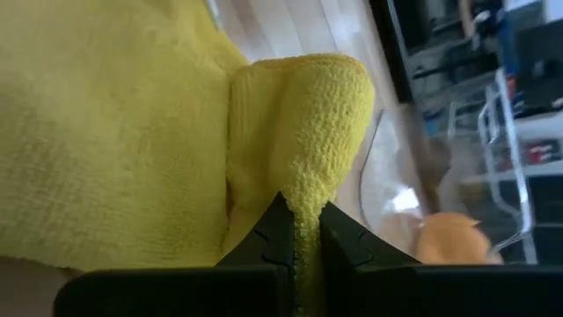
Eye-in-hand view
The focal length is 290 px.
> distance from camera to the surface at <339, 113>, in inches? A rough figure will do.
around 4 in
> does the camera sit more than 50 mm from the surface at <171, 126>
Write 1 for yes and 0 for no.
1
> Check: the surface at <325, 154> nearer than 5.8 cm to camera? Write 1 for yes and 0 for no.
0
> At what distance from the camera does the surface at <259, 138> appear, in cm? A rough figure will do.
around 12 cm
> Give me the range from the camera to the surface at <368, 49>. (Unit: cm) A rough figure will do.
around 30 cm
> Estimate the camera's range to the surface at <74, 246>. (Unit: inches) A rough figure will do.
around 3 in
